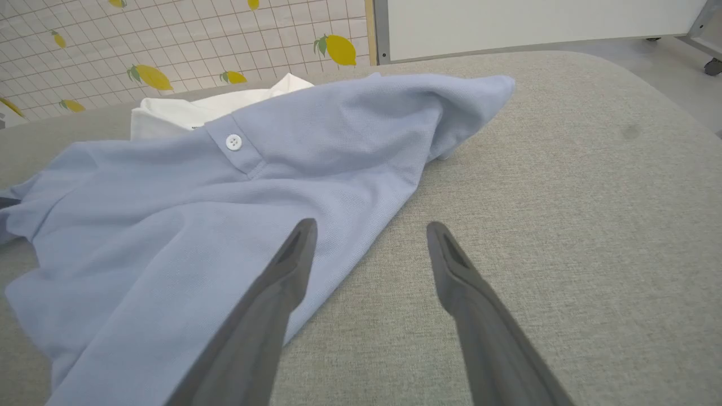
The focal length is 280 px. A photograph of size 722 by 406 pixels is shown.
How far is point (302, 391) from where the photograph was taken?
14.4cm

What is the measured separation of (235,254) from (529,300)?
174 millimetres

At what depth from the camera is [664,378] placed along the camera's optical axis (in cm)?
12.8

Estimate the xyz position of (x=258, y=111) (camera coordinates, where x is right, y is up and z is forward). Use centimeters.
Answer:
(-7.9, 6.9, 21.1)

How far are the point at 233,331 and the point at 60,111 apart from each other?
1352 mm

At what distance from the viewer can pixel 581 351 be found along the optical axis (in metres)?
0.139

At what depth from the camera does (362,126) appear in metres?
0.188

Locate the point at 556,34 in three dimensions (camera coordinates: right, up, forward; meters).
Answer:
(0.676, 0.582, 0.942)

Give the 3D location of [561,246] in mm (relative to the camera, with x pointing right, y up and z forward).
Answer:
(127, -28, 175)

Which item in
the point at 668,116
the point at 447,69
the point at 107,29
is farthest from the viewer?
the point at 107,29

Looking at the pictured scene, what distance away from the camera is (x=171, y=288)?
0.502 ft

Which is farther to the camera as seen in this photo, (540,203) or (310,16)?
(310,16)

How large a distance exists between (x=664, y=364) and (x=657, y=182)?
0.138 meters

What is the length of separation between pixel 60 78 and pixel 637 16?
190.8cm

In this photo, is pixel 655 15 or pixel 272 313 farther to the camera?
pixel 655 15

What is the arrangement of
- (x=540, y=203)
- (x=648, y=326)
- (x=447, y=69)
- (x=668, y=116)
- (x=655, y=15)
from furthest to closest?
(x=655, y=15), (x=447, y=69), (x=668, y=116), (x=540, y=203), (x=648, y=326)

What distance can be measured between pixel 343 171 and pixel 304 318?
0.102m

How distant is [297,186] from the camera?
190mm

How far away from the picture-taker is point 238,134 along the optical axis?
21.5cm

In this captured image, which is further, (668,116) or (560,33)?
(560,33)

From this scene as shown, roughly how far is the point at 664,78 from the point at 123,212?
56.63 inches

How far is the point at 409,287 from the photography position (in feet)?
0.547

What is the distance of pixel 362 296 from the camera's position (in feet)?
0.544
